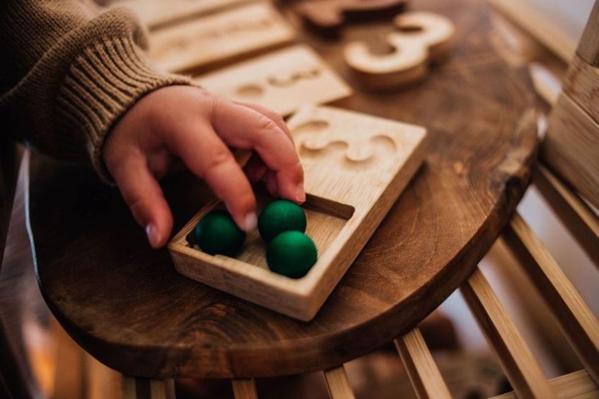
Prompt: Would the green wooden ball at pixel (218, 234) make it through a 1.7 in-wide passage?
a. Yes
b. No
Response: a.

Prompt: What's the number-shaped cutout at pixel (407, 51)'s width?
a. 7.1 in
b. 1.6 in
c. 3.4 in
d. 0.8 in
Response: b.

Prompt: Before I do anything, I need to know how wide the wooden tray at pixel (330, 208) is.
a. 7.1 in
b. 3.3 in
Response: b.

